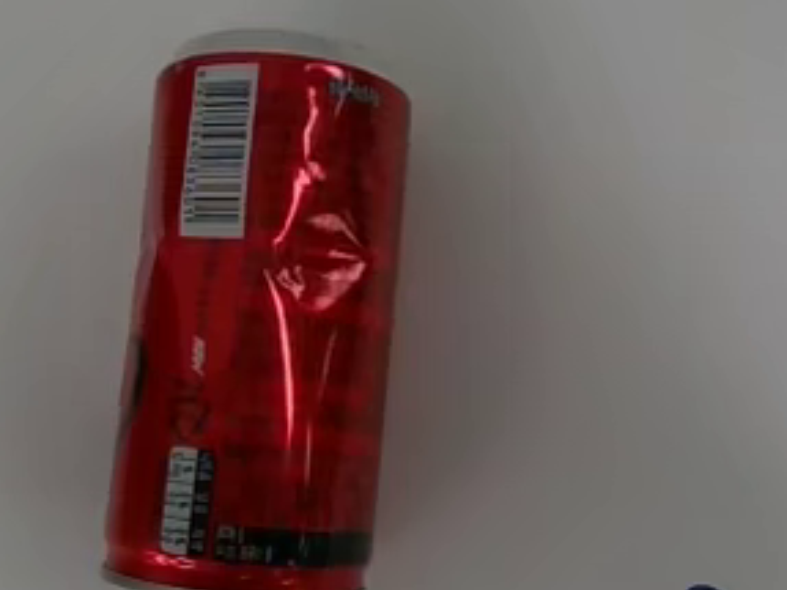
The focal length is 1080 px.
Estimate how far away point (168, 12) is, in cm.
26.1
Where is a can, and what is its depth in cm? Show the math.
Pixel: (259, 325)
Opposite edges: (133, 304), (392, 333)
Apparent span = sqrt((392 - 133)^2 + (333 - 304)^2) = 261 px
True span: about 4.9 cm
Distance = focal length * true span / apparent span = 1080 * 4.9 / 261 = 20.3 cm
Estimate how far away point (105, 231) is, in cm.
25.9
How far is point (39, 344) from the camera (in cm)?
26.1
